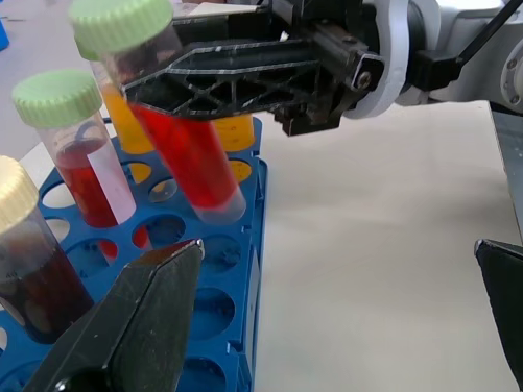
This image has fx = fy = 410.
> I'd like to know the width of the cap @ (57, 98).
1.3 inches
> Need depth of the cap @ (57, 98) from the camera.
That's 6.6 inches.
